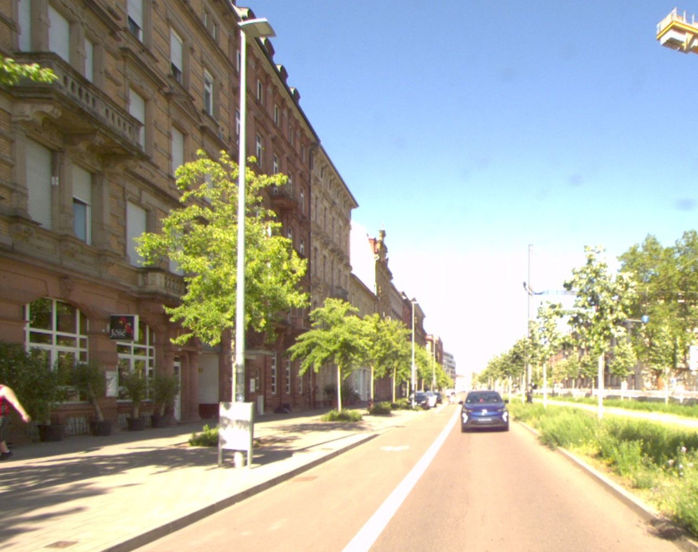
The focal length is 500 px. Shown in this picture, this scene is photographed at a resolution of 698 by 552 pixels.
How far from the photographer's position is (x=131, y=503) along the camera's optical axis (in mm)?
7725

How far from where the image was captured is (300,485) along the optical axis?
9.51 m

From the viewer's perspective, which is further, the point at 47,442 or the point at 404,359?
the point at 404,359

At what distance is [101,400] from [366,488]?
10842 millimetres

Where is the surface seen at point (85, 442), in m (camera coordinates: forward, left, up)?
(15.31, 6.90, -4.65)

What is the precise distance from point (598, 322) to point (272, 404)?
20.9 meters

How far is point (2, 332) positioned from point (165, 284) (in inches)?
244

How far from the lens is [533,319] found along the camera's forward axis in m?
27.3

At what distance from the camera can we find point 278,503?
311 inches

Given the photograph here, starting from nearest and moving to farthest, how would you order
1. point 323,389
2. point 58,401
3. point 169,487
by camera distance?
point 169,487
point 58,401
point 323,389

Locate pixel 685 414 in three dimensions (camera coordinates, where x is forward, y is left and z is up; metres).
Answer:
(22.82, -17.91, -6.91)

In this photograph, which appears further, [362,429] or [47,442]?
[362,429]

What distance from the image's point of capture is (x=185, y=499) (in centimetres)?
787

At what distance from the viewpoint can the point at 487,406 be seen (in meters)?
17.1

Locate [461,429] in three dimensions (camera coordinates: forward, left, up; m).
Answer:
(19.75, -4.60, -6.20)

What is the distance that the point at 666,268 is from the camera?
5476 cm

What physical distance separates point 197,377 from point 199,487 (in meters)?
13.7

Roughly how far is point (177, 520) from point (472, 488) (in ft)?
14.4

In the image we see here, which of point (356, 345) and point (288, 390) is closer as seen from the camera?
point (356, 345)

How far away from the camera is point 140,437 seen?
1664cm

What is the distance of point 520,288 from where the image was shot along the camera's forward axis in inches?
1098

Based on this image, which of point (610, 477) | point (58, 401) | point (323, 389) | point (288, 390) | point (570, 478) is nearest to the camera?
point (610, 477)

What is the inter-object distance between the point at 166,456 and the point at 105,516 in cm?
569
